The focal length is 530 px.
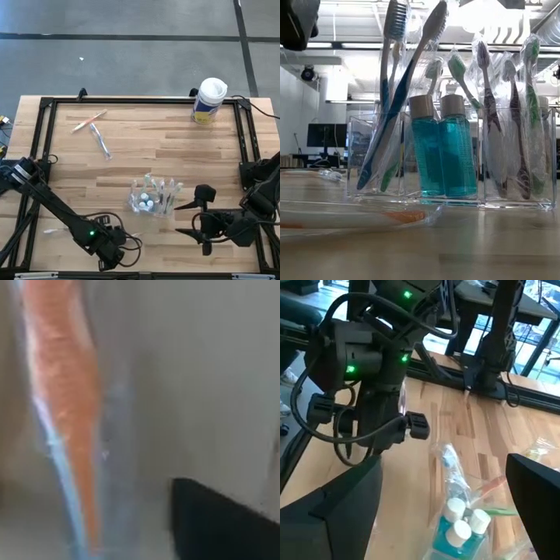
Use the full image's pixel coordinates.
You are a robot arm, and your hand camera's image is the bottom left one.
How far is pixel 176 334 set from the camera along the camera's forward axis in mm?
107

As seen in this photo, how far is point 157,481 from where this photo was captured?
0.367 feet

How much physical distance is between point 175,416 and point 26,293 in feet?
0.129

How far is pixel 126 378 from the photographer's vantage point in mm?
106

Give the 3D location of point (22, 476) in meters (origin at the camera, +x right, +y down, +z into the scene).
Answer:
(-0.023, 0.011, 0.103)

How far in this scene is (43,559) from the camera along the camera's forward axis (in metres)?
0.107

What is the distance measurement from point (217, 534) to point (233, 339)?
0.043 metres

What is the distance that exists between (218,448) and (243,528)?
0.033m

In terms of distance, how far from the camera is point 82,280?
0.099 m

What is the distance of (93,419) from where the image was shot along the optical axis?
0.094 metres

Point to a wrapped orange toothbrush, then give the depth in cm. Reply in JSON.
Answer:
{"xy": [59, 393], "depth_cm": 9.1}

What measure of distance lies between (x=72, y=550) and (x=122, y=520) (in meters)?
0.012

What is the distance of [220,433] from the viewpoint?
11.4 centimetres

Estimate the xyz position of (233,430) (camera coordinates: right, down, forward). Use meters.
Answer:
(0.018, 0.002, 0.115)

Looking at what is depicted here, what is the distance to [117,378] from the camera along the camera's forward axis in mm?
105
